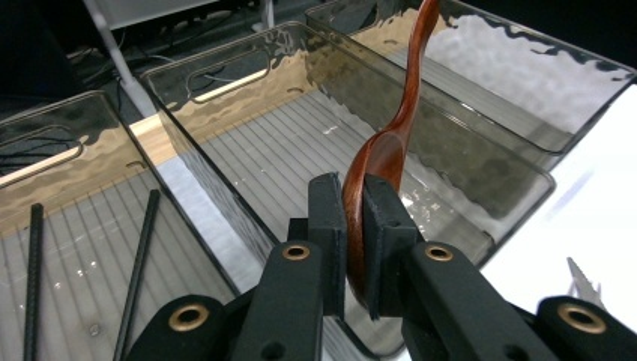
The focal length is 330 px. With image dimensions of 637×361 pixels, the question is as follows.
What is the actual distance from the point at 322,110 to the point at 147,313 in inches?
9.32

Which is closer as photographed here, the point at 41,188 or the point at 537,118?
the point at 41,188

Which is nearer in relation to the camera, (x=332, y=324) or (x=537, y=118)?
(x=332, y=324)

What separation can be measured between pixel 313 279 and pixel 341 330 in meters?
0.088

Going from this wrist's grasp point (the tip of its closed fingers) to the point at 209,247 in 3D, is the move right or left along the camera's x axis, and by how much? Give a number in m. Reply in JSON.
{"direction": "left", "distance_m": 0.090}

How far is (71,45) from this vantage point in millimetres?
1524

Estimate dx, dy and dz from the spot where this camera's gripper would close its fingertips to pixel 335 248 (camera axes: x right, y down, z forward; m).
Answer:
(-0.006, 0.010, -0.033)

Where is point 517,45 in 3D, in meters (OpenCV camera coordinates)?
(0.203, -0.135, 0.326)

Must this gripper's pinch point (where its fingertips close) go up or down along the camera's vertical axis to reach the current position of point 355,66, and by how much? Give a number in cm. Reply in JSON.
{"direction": "up", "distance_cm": 10.5}

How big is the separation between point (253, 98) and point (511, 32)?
0.881 ft

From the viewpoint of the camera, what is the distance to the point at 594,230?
256 millimetres

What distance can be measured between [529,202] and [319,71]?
0.223 m

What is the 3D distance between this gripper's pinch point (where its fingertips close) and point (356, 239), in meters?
0.024

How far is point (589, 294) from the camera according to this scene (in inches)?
8.80

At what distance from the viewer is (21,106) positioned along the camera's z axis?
4.161ft

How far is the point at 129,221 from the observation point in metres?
0.251

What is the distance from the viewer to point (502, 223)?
9.41 inches

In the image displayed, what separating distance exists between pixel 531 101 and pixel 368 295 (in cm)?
35.0

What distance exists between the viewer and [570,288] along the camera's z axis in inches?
8.93

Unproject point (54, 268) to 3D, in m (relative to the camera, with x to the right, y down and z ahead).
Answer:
(-0.185, 0.063, 0.227)

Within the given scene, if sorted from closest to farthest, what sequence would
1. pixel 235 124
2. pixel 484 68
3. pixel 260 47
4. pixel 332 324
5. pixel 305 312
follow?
pixel 305 312, pixel 332 324, pixel 260 47, pixel 235 124, pixel 484 68

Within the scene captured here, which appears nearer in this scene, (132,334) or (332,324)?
(332,324)

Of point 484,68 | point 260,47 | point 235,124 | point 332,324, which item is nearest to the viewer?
point 332,324

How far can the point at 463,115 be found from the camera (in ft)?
0.750

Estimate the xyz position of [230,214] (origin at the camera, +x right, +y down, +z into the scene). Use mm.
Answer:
(-61, 25, 230)

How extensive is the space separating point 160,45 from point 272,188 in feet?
5.487

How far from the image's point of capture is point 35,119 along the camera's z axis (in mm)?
224
